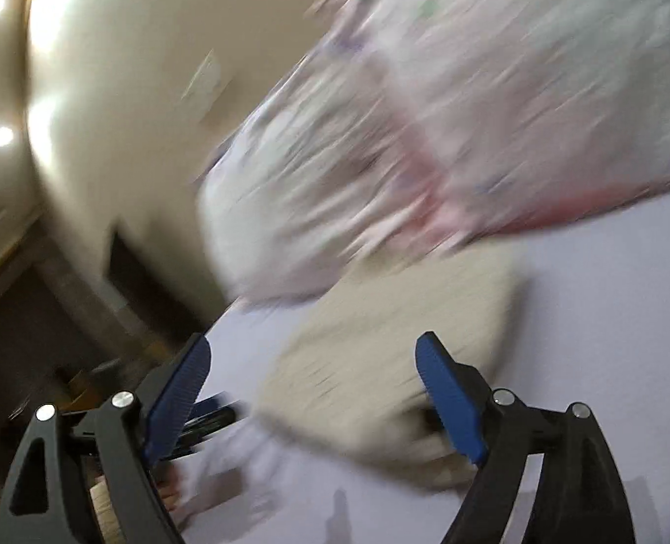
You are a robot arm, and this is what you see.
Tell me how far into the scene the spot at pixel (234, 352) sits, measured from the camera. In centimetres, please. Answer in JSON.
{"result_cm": 50.9}
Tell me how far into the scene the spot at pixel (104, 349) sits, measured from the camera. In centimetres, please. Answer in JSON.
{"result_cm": 282.9}
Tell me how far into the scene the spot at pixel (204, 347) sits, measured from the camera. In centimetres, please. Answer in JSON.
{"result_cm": 10.6}
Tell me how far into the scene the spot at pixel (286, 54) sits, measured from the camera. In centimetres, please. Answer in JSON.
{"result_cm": 45.1}
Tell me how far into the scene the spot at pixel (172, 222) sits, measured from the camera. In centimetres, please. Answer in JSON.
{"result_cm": 99.3}
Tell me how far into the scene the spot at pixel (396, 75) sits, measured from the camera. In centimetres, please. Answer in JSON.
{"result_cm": 29.2}
